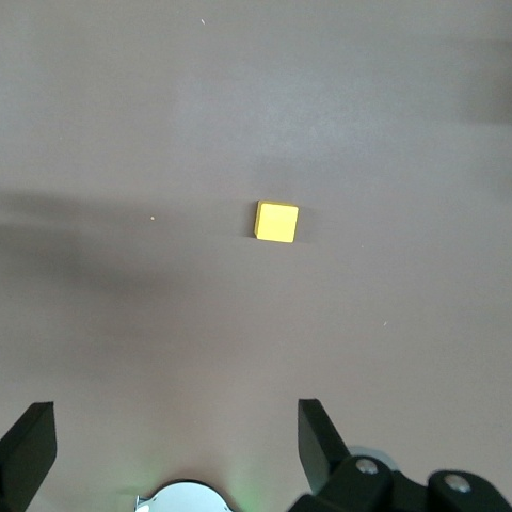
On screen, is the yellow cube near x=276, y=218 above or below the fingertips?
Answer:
above
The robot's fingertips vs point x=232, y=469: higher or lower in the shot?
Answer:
higher
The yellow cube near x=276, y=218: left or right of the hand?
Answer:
right
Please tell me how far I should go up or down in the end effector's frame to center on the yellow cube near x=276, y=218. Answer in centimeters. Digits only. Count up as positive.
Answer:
6.7
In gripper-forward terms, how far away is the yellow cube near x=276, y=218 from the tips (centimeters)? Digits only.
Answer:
40.0
